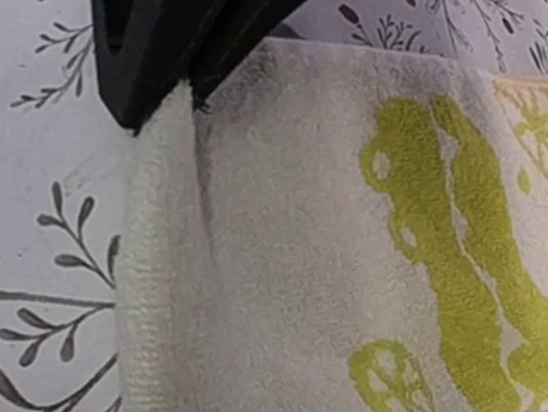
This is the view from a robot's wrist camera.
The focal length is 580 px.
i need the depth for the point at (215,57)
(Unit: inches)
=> 4.0
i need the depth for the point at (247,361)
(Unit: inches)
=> 4.8
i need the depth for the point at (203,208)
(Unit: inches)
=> 5.0
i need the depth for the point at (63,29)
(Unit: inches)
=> 5.3
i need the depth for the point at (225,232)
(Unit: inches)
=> 5.1
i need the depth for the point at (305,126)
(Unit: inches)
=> 5.9
